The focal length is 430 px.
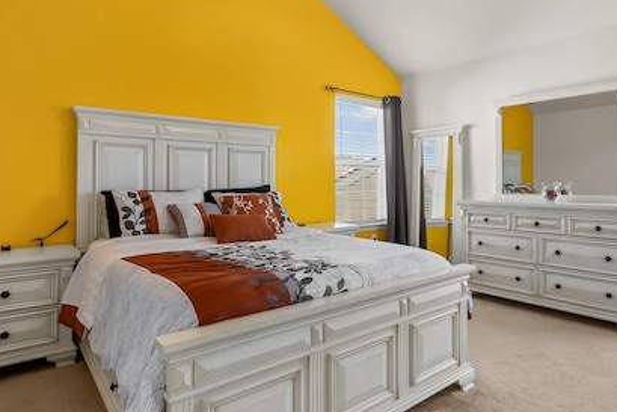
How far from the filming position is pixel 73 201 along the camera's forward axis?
127 inches

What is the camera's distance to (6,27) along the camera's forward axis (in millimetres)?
2956

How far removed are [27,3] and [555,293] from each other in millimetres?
4450

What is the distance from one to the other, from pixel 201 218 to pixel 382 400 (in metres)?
1.74

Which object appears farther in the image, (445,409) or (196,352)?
(445,409)

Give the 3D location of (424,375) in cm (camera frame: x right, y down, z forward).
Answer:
(58, 83, 212)

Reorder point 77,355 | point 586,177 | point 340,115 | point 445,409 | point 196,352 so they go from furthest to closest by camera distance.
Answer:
point 340,115
point 586,177
point 77,355
point 445,409
point 196,352

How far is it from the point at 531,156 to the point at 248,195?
2.63 m

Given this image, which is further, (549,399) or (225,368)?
(549,399)

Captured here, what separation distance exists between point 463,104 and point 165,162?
304 cm

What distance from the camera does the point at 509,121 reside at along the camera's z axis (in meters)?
4.00

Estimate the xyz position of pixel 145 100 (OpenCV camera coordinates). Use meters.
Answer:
(-1.26, -0.84, 3.47)

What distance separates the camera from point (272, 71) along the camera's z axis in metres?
4.12

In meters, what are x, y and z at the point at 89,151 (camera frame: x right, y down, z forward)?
(-1.52, -0.39, 3.17)

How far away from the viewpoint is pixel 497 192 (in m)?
4.13

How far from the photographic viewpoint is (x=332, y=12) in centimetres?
455

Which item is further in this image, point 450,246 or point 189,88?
point 450,246

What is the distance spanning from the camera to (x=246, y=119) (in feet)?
13.1

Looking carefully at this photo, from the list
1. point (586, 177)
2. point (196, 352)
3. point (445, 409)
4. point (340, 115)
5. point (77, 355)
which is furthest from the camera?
point (340, 115)

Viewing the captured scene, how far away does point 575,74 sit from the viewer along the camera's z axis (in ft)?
11.5

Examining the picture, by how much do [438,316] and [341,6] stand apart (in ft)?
11.5

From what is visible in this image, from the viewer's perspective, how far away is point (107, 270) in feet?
7.31

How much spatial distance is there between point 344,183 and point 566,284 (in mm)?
2342
